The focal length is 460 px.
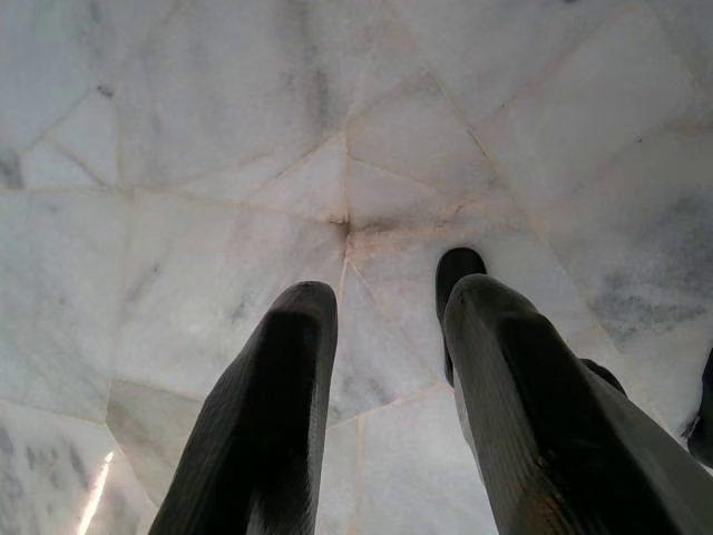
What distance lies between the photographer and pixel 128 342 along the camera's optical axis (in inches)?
30.88

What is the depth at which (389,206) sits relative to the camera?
0.666 m

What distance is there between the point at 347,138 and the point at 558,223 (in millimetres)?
325

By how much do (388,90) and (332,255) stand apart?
25.6cm

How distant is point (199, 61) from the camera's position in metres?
0.715

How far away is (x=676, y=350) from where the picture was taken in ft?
1.981

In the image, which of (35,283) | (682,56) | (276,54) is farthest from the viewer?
(35,283)

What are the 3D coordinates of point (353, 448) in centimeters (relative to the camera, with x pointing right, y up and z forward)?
(-1.4, -27.7, 70.1)

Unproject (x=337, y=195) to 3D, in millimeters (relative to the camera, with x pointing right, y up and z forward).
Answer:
(-39, 111, 680)

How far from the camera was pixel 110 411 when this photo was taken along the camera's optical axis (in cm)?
80.3

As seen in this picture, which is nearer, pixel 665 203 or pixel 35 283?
pixel 665 203

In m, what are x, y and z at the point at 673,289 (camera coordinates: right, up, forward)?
(0.414, -0.026, 0.601)

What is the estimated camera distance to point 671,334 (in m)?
0.604

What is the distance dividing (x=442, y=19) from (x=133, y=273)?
0.638 metres

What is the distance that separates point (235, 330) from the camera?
2.400 feet

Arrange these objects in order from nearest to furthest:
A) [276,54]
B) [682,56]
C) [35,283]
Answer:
1. [682,56]
2. [276,54]
3. [35,283]

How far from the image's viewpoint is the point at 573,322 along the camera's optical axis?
2.055 ft

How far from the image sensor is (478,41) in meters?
0.631

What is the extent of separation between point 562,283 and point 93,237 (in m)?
0.772

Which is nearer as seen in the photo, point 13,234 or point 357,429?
point 357,429

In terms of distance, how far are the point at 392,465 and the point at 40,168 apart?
31.70 inches

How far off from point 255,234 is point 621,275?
1.745 ft

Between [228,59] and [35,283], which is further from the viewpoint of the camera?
[35,283]
